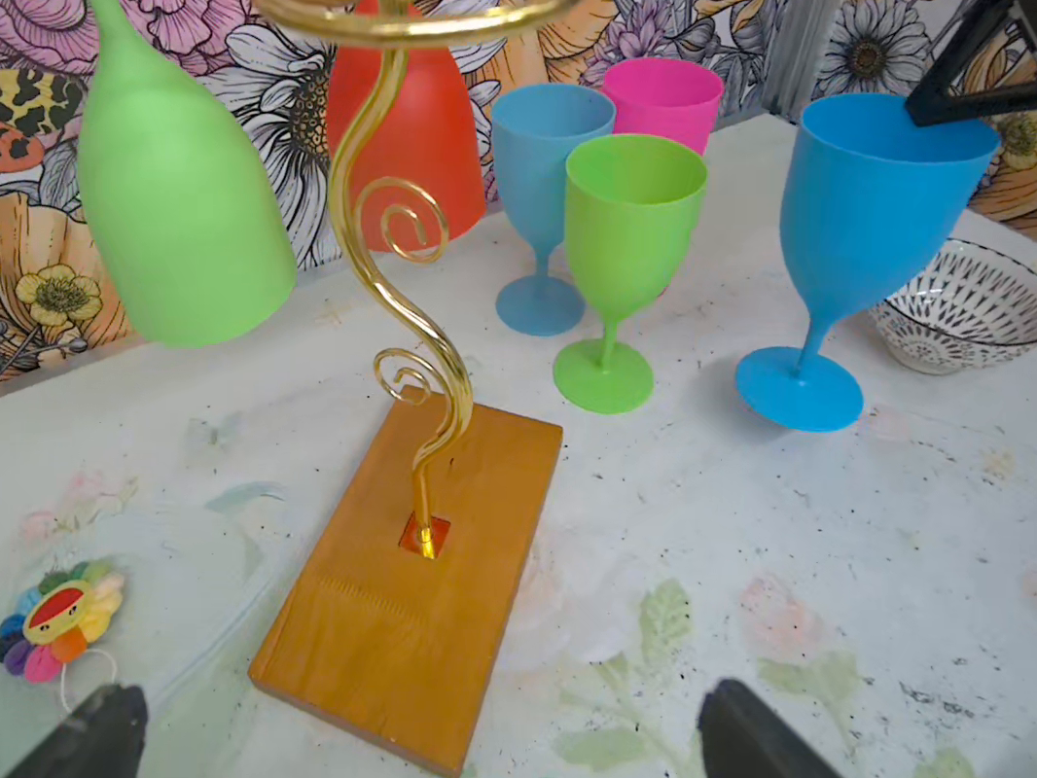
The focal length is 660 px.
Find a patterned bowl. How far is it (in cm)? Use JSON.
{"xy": [974, 309], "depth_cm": 49.3}
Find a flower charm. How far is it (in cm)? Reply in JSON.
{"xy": [59, 621], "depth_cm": 37.8}
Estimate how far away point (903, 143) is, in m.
0.35
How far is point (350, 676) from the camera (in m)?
0.34
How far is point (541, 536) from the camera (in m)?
0.42
